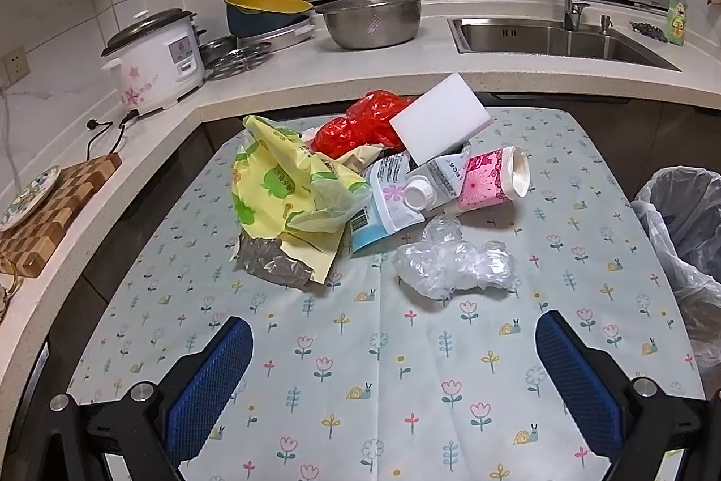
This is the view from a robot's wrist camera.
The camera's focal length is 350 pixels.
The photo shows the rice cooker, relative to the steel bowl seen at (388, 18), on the left.
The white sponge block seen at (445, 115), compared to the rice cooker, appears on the right side in the image.
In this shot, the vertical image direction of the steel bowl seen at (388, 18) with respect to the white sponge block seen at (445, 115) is up.
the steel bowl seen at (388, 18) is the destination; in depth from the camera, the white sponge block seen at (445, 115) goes farther
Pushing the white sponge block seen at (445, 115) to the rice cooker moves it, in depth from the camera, farther
